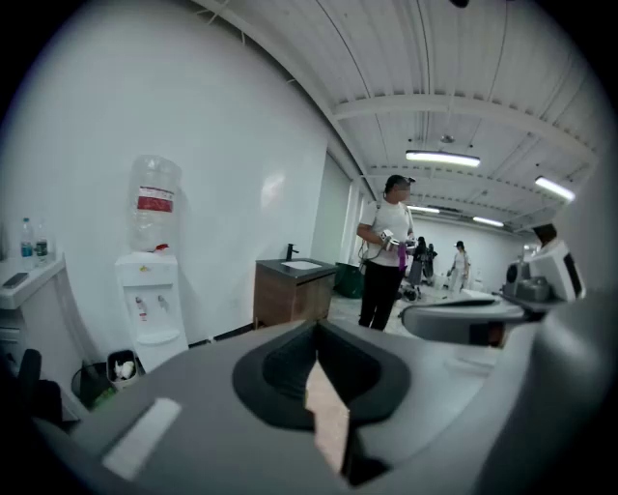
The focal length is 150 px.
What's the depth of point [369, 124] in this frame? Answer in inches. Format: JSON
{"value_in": 59}

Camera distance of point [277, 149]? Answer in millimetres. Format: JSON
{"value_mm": 1115}

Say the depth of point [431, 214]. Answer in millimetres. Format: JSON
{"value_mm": 3339}

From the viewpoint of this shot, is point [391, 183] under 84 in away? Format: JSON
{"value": true}

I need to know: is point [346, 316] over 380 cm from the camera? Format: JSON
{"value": false}

